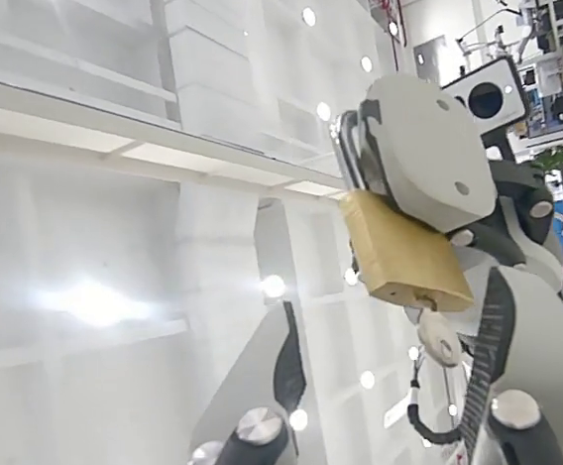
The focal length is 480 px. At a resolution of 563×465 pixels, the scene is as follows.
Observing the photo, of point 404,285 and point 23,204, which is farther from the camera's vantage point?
point 23,204

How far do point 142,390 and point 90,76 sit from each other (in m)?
2.270

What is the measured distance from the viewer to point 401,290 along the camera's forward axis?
0.166 metres

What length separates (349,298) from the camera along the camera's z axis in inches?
235.70

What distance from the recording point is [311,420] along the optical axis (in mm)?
4880

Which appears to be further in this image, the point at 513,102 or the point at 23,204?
the point at 23,204

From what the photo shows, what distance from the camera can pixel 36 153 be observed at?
3.229 meters

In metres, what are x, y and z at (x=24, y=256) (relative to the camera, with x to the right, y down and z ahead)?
(-1.597, 0.155, 3.205)

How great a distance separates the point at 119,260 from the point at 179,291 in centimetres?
54.6

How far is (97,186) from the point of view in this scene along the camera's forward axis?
380.1 centimetres

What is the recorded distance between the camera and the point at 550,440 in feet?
0.258

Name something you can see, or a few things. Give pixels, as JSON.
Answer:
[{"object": "small silver key", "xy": [438, 343]}, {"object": "padlock", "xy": [404, 259]}]

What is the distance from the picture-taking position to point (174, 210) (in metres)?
4.146

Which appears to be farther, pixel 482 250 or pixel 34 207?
pixel 34 207

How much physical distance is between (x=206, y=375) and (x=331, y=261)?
100.76 inches

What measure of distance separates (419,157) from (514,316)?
0.289ft

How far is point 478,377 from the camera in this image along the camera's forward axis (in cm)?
11.4

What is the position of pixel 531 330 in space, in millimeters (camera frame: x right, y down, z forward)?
(61, 23, 106)
